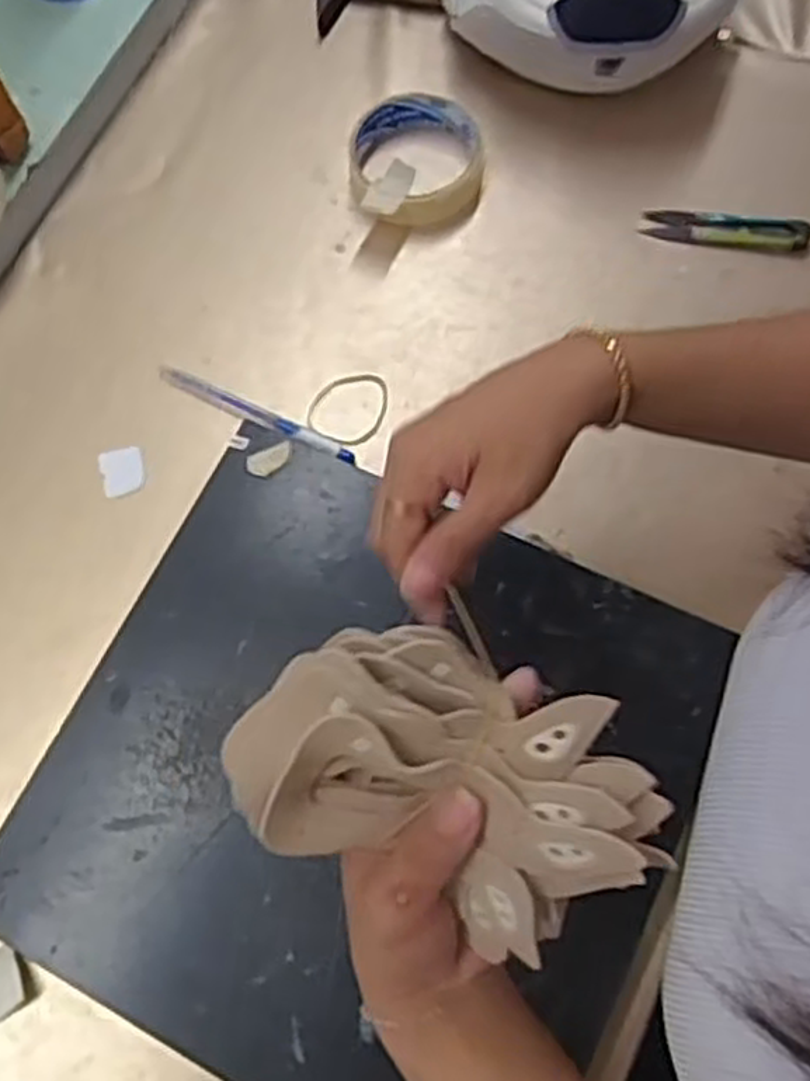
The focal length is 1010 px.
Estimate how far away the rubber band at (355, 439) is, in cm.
60.2
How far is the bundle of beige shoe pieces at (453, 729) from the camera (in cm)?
34.2
